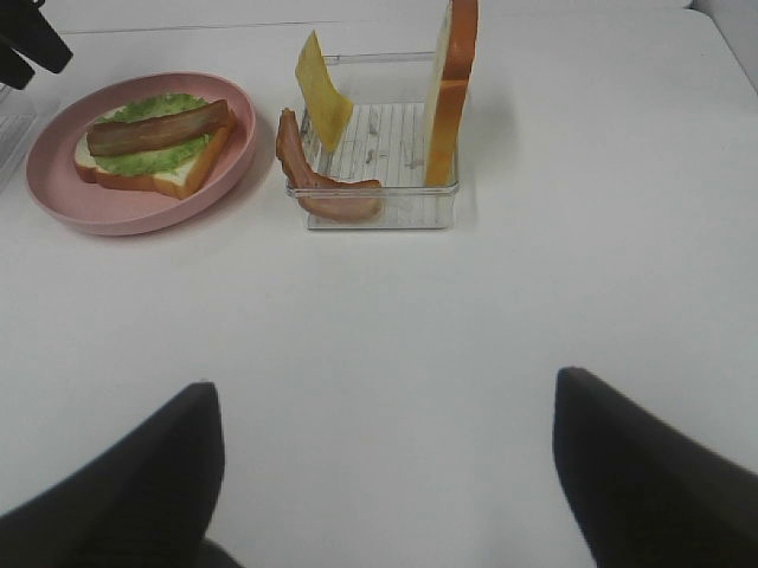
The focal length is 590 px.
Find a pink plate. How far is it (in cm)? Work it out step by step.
Position in the image: (90, 207)
Endpoints: (31, 191), (255, 117)
Size in the image = √((255 − 31)² + (191 − 117)²) = 236 px
Physical size ≈ 19.6 cm
Depth = focal length × physical size ÷ size in the image = 590 × 19.6 ÷ 236 = 49.0 cm
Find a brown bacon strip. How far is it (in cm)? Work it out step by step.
Position in the image: (109, 139)
Endpoints: (87, 143), (228, 116)
Size in the image = √((228 − 87)² + (143 − 116)²) = 144 px
Physical size ≈ 12.1 cm
Depth = focal length × physical size ÷ size in the image = 590 × 12.1 ÷ 144 = 49.6 cm
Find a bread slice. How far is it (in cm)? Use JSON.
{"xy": [456, 42], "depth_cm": 41.2}
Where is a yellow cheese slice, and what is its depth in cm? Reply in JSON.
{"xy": [329, 109], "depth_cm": 54.3}
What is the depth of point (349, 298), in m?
0.435
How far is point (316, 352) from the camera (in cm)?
40.7
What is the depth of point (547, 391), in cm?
37.7
